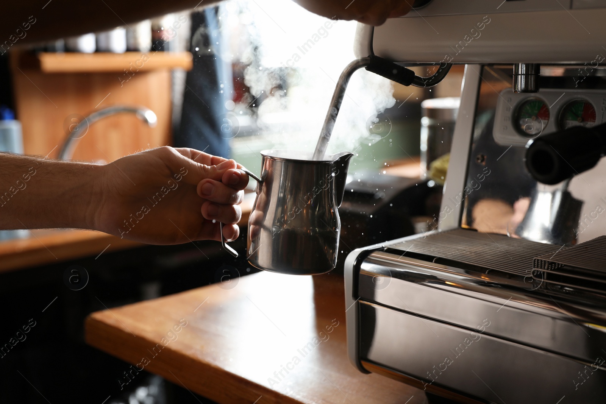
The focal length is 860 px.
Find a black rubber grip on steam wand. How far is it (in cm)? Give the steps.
Position in the image: (390, 70)
Opposite edges: (370, 61), (413, 80)
Size in pixels = sqrt((413 - 370)**2 + (80 - 61)**2) = 47 px
Actual size ~ 5.4 cm
Depth = focal length * actual size / size in pixels = 860 * 5.4 / 47 = 98.8 cm
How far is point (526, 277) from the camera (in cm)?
90.1
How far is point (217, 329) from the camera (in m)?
1.200
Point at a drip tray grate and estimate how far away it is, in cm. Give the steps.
Position in the image: (480, 250)
Opposite edges: (389, 245), (557, 250)
Size in pixels = sqrt((557 - 389)**2 + (250 - 245)**2) = 168 px
Actual size ~ 19.4 cm
Depth = focal length * actual size / size in pixels = 860 * 19.4 / 168 = 99.3 cm
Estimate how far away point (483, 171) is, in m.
1.122
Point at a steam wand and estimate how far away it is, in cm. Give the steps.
Position in the image: (377, 69)
Opposite edges: (313, 153), (449, 63)
Size in pixels = sqrt((449 - 313)**2 + (153 - 63)**2) = 163 px
Actual size ~ 18.7 cm
Depth = focal length * actual size / size in pixels = 860 * 18.7 / 163 = 98.7 cm
